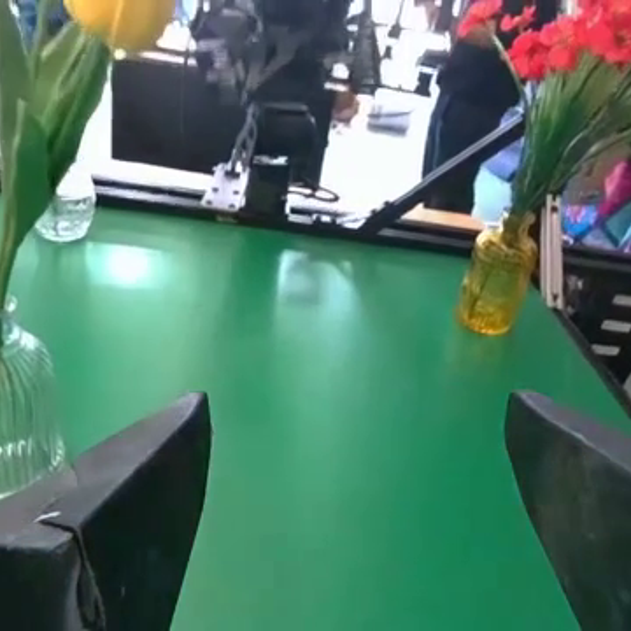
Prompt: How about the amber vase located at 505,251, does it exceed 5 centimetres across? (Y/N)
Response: Y

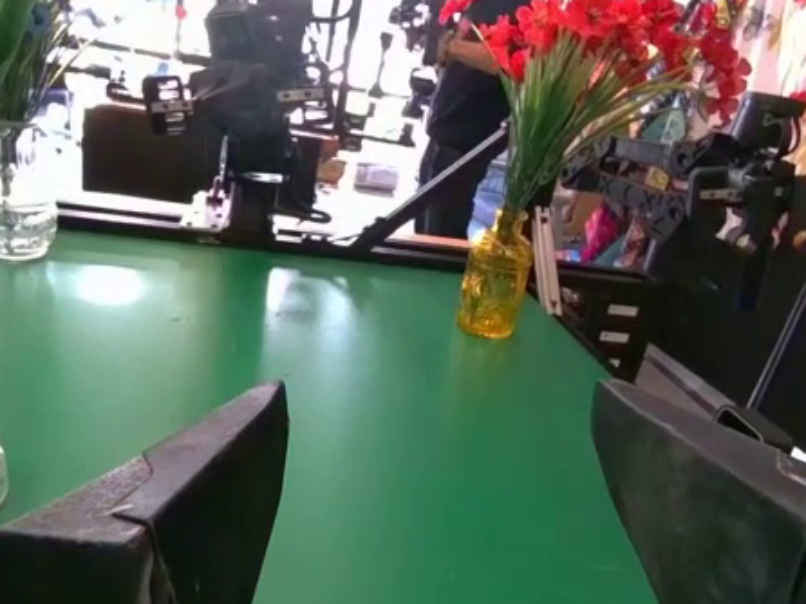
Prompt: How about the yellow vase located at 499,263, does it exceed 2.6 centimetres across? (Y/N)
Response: Y

